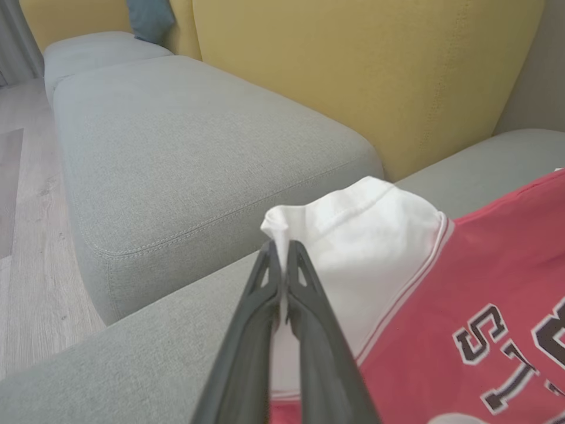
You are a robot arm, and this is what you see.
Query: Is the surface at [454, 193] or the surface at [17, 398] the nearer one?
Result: The surface at [17, 398]
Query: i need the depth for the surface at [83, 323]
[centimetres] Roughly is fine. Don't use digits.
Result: Sixty-five centimetres
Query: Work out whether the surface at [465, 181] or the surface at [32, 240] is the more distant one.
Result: The surface at [32, 240]
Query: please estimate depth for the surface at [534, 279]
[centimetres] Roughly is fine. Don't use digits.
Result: Twenty-four centimetres
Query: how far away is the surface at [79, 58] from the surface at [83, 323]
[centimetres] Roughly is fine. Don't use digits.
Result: One hundred nineteen centimetres
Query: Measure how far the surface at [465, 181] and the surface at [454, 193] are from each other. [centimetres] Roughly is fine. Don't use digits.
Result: Four centimetres
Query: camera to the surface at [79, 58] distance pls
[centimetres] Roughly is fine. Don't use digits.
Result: One hundred twenty-five centimetres
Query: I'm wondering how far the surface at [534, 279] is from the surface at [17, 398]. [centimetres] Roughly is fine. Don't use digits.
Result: Forty-four centimetres
